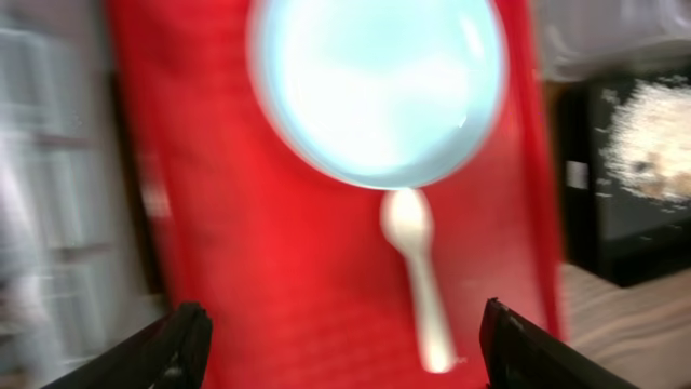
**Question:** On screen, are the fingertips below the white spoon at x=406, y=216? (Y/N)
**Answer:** Y.

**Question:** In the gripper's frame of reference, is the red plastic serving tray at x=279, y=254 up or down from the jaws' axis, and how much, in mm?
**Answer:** Down: 78 mm.

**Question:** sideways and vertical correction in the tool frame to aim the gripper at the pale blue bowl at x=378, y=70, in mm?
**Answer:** Right: 24 mm and up: 41 mm.

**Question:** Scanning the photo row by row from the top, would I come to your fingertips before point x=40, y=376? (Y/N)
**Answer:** Y.

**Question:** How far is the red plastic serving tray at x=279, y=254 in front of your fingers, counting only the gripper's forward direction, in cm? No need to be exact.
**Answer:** About 14 cm.

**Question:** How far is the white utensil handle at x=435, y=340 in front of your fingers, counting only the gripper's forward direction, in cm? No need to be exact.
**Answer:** About 13 cm.

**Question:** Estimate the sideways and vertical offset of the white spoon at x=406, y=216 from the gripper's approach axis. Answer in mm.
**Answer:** Right: 46 mm and down: 60 mm.

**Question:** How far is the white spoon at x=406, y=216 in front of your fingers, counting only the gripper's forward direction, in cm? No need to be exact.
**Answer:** About 16 cm.

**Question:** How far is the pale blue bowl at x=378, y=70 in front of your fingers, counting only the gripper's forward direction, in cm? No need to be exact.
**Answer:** About 20 cm.

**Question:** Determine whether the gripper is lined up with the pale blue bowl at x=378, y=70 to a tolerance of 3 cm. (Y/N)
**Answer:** N.

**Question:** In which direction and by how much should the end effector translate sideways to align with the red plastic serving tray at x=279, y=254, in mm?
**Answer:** Left: 48 mm.

